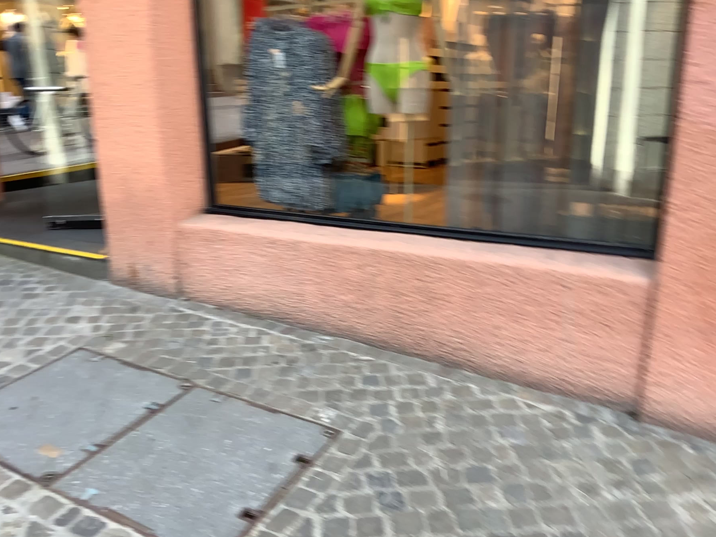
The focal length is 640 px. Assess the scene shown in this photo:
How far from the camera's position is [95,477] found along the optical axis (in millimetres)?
2123

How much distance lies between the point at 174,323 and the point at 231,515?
1476 millimetres

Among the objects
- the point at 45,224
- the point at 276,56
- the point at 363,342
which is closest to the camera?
the point at 363,342

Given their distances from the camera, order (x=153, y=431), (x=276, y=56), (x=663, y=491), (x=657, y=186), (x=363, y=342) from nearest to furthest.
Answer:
1. (x=663, y=491)
2. (x=153, y=431)
3. (x=657, y=186)
4. (x=363, y=342)
5. (x=276, y=56)

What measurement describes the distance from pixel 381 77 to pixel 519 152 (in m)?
0.81

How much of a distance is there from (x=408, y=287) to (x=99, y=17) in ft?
7.03

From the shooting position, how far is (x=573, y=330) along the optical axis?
99.9 inches

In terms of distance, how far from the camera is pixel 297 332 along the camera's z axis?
10.3 feet

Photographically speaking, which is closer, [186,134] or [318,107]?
[186,134]

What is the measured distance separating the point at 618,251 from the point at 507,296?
0.50 metres

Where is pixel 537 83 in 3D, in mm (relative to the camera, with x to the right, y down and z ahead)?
(789, -812, 2799)

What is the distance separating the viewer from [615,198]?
274 centimetres

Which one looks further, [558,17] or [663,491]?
[558,17]

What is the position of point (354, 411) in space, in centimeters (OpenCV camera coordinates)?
(-1, 56, 249)

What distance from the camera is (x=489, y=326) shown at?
2710mm

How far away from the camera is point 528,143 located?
2857 millimetres

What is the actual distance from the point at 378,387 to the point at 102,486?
111 cm

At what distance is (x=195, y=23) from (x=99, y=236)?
1684 millimetres

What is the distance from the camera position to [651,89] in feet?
8.60

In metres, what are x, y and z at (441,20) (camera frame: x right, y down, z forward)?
(0.39, -1.17, 3.01)

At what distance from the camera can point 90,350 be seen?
9.65ft

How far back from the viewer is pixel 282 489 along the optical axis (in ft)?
6.77

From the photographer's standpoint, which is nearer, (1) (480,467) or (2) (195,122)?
(1) (480,467)
